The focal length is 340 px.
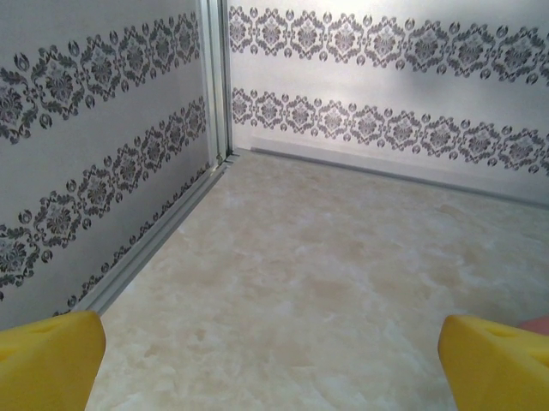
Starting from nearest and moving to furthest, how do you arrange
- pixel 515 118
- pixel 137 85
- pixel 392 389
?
1. pixel 392 389
2. pixel 137 85
3. pixel 515 118

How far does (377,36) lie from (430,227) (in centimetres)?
29.7

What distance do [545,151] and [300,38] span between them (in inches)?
16.59

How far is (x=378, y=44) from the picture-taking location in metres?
0.51

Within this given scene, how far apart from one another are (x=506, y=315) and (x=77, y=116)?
0.52 metres

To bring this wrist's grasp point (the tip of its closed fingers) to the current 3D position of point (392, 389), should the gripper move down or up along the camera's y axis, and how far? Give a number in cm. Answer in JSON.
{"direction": "down", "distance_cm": 12.9}

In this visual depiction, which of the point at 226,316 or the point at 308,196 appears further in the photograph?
the point at 308,196

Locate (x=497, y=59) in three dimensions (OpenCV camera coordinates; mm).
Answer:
(324, -212, 474)

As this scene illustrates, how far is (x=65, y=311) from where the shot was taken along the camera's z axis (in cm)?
40.4

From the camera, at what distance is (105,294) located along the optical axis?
40.6 cm

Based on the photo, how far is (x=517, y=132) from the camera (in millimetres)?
514

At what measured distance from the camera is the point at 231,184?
560 millimetres

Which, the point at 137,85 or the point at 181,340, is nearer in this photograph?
the point at 181,340

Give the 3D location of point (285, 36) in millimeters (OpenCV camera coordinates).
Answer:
(27, -281, 548)

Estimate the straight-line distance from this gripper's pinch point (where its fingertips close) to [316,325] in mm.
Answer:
278

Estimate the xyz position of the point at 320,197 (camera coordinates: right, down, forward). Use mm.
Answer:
(81, -17, 535)

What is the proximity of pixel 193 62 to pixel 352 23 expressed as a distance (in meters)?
0.26

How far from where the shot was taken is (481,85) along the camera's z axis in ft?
1.63

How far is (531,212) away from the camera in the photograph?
0.51m

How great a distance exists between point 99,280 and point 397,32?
55.2 cm

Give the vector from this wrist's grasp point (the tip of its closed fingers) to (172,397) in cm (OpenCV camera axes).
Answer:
(-8.5, 13.2, 19.9)

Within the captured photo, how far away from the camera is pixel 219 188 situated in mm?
550

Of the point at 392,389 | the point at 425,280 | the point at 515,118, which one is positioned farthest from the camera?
the point at 515,118

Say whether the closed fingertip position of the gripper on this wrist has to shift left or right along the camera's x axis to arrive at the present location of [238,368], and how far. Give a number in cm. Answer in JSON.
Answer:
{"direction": "left", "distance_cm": 3.0}

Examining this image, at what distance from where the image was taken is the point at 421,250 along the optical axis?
445 millimetres

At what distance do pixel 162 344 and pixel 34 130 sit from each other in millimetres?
243
